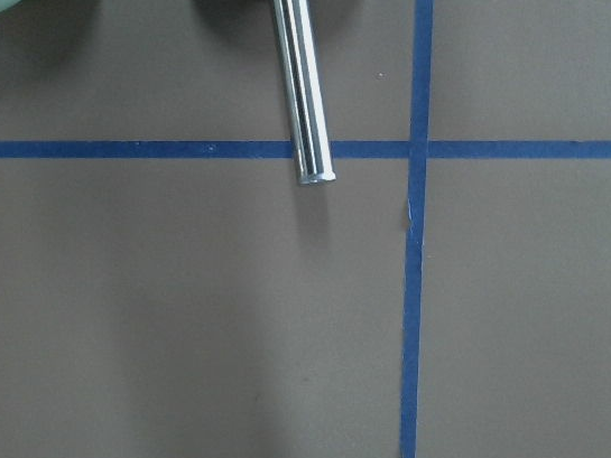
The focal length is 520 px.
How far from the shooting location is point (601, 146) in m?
0.29

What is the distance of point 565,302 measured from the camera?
0.30 metres

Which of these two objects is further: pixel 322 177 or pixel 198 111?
pixel 198 111

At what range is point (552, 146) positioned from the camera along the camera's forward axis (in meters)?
0.29

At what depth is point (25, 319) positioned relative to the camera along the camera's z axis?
0.31 metres

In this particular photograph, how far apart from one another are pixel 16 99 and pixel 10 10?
0.05 m

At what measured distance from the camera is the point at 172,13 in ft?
0.95

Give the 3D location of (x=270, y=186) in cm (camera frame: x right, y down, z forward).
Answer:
(-2.0, -2.5, 29.9)

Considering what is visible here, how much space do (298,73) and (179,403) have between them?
0.21 meters

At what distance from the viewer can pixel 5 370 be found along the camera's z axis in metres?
0.31

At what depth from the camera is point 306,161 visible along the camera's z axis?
0.797 ft

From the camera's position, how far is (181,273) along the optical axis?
0.31 meters

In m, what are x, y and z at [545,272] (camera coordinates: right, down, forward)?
(0.139, 0.025, 0.303)

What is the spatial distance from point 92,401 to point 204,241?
123 mm

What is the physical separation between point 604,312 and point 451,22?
0.19 m

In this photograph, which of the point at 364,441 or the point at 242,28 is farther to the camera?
the point at 364,441

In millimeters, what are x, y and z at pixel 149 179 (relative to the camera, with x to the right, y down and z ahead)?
(-91, -29, 300)

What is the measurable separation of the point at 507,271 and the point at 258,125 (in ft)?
0.55

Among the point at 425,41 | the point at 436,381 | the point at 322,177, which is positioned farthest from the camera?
the point at 436,381

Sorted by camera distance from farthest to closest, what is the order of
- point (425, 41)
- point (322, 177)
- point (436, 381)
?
1. point (436, 381)
2. point (425, 41)
3. point (322, 177)

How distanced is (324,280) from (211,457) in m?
0.13

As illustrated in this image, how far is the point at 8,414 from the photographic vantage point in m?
0.32

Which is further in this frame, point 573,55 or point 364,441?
point 364,441
